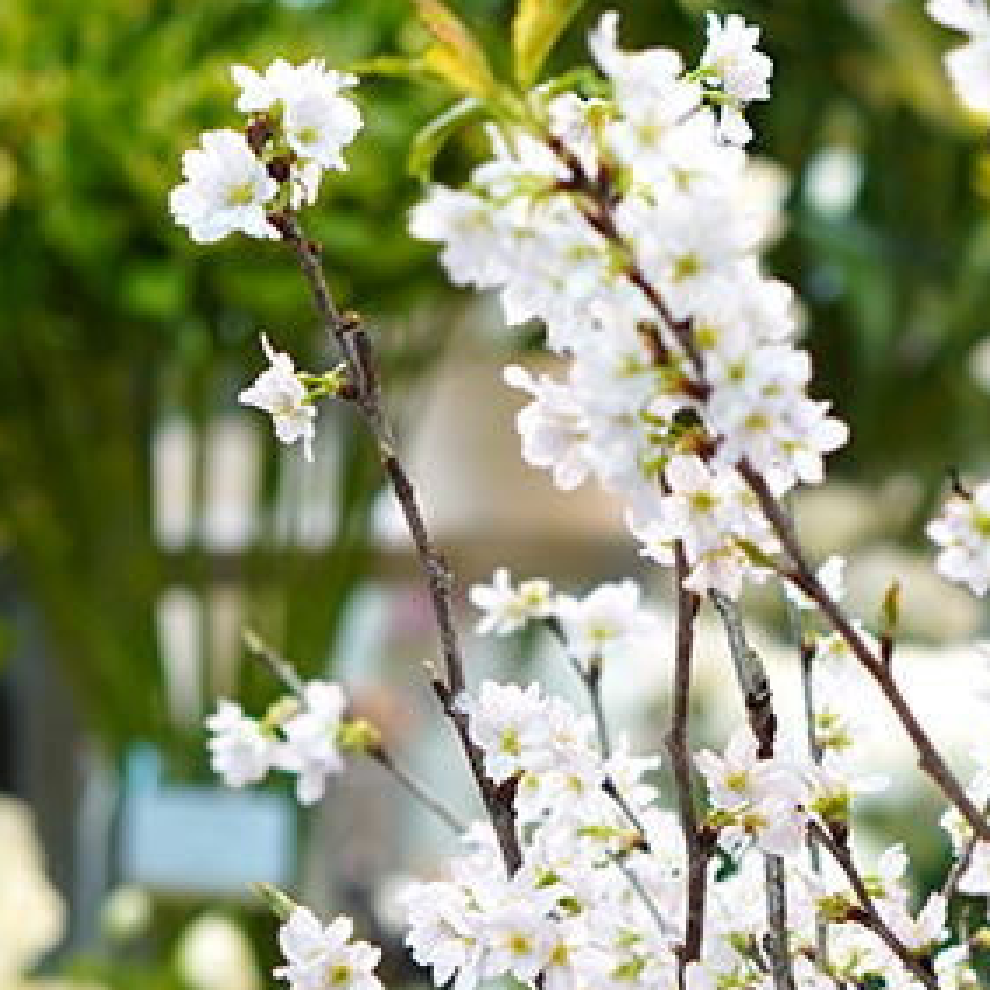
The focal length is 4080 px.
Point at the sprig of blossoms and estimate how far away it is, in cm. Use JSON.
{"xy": [267, 152], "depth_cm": 89.3}
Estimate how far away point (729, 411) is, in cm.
80.2
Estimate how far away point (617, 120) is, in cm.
82.9
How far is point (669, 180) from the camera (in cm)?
80.7
